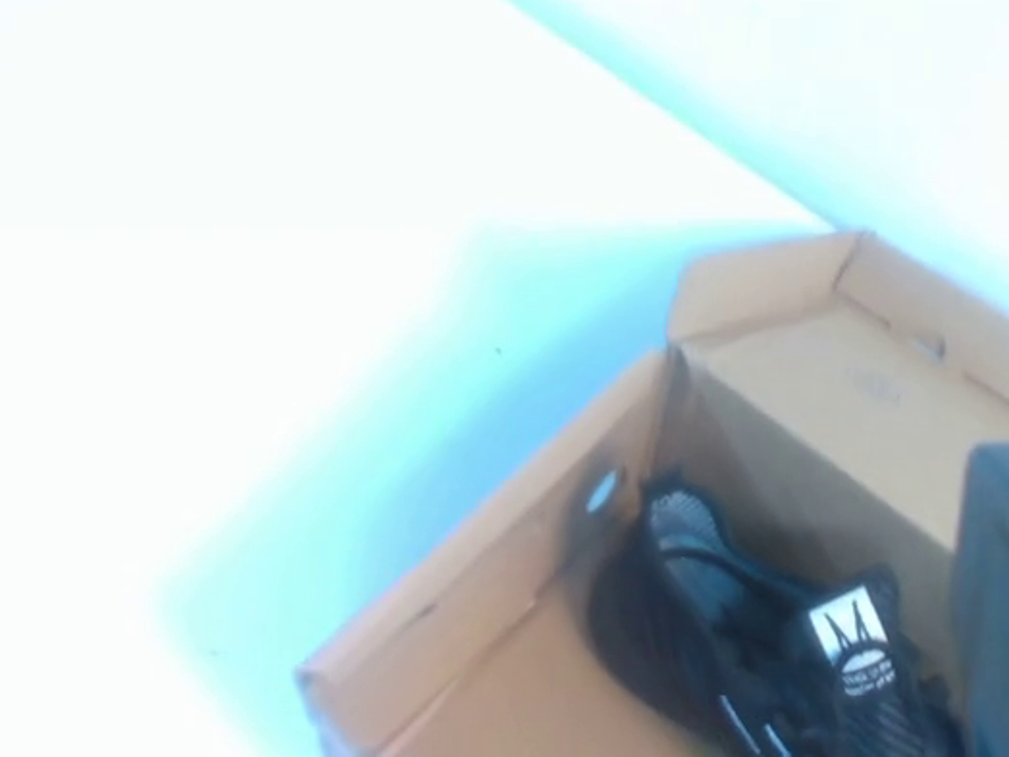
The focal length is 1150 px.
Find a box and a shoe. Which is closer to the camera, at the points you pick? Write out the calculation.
Box: at (828, 382), depth: about 56.2 cm
Shoe: at (773, 665), depth: about 47.6 cm
Compare the depths: 47.6 < 56.2
Closer to the camera: shoe
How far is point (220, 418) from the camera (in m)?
0.635
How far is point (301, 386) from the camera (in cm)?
65.2
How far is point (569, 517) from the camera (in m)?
0.535
